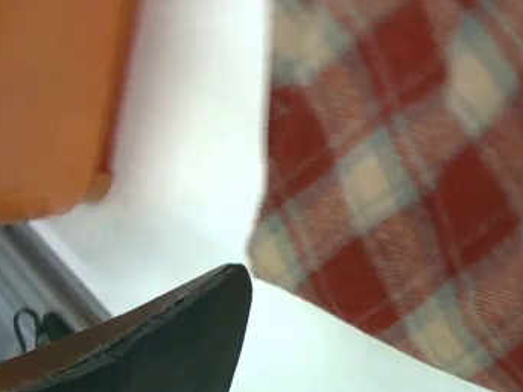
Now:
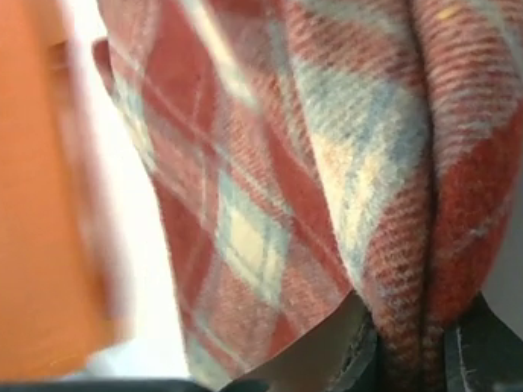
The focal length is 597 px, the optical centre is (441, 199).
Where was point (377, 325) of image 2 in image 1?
on the gripper
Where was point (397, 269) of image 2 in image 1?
moved
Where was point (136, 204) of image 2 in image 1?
[213, 75]
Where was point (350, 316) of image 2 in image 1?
on the gripper
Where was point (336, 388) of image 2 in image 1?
on the gripper
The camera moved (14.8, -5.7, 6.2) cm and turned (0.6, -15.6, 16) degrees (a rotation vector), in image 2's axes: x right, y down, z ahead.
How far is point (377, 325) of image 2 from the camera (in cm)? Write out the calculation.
Match in image 1: it moves with the camera, so can't triangulate
Depth ~ 10.0 cm
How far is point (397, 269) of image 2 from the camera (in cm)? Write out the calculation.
Match in image 1: it moved, so can't triangulate
Depth ~ 10.1 cm
